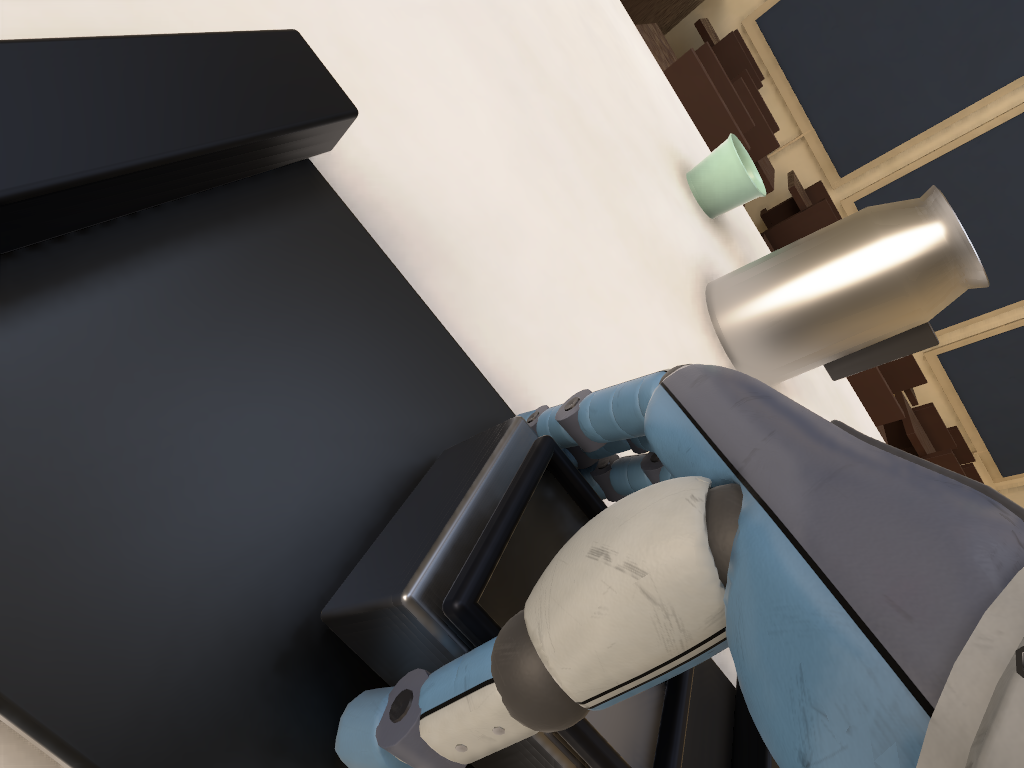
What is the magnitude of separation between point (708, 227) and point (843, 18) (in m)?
3.871

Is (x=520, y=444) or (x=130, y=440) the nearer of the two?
(x=130, y=440)

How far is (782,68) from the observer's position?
3510 millimetres

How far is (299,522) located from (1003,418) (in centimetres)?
558.8

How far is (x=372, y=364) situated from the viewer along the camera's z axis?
0.520ft

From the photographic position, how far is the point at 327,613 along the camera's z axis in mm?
116

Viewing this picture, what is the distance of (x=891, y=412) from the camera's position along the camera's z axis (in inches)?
77.75

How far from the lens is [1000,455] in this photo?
4295 millimetres

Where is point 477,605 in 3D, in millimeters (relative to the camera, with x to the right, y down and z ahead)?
(-7, 42, 101)

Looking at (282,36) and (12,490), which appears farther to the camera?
(282,36)

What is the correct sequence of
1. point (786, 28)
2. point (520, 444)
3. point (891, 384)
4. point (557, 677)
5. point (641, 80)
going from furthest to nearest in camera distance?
point (891, 384) > point (786, 28) > point (641, 80) > point (520, 444) > point (557, 677)

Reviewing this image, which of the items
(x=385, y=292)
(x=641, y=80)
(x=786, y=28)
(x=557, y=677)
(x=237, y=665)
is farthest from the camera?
(x=786, y=28)

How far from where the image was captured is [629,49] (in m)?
0.618

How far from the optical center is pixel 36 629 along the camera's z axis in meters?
0.088

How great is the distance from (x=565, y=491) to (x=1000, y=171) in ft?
15.328

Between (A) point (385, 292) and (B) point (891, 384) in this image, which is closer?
(A) point (385, 292)

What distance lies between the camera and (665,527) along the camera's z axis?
0.248 ft

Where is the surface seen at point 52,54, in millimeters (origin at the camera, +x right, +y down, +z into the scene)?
(-91, -65, 105)

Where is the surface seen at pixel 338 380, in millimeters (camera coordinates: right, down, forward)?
(-48, -1, 148)

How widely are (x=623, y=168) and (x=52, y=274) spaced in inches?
16.14

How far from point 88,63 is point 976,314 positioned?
5.092 metres

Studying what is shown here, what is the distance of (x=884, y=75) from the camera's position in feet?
10.945

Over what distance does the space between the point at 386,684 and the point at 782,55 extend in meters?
4.402
